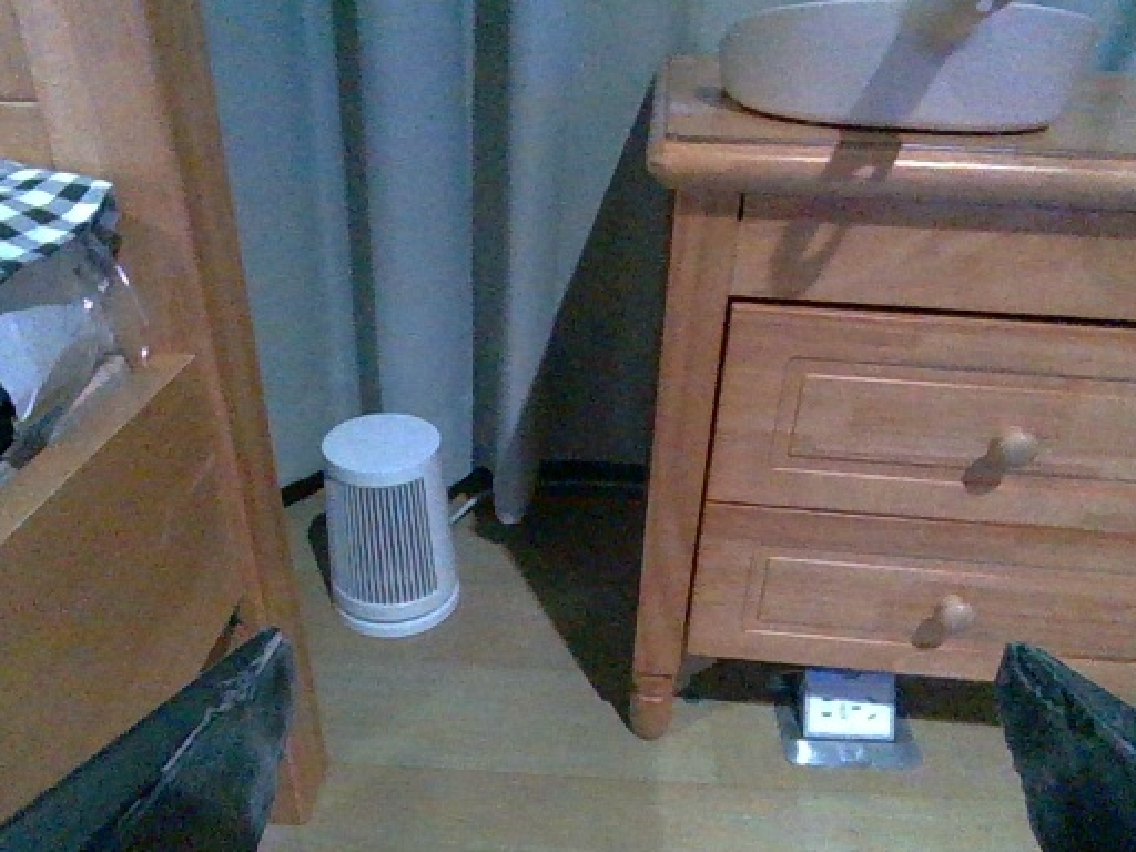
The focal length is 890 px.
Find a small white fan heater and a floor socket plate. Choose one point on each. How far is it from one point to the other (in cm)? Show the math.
Small white fan heater: pixel (391, 524), depth ≈ 83.0 cm
Floor socket plate: pixel (848, 715), depth ≈ 73.5 cm
Offset across the image ≈ 42.7 cm
Depth offset = 83.0 - 73.5 = 9.5 cm
Total distance = √(offset across the image² + depth offset²) = √(42.7² + 9.5²) = 43.7 cm
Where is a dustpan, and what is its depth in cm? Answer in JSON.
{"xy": [915, 54], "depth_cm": 48.2}
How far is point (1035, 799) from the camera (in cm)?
9.4
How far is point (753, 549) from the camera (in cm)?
62.8
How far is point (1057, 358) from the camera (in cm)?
52.7
